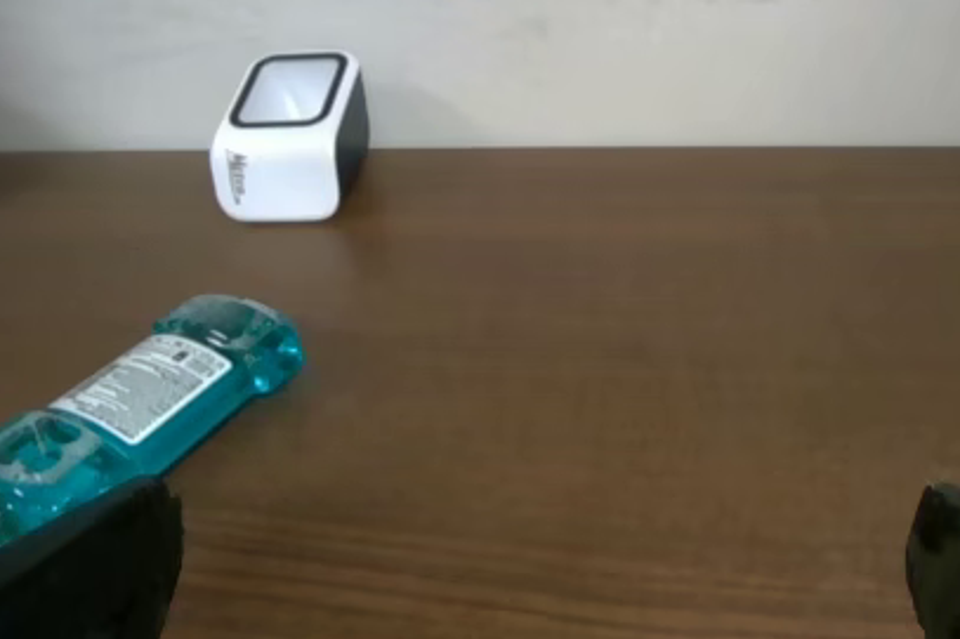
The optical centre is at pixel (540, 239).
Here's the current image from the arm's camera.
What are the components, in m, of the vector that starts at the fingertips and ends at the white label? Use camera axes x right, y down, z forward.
[-0.173, 0.029, 0.241]

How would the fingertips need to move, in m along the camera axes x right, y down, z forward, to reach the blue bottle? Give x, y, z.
[-0.175, 0.045, 0.218]

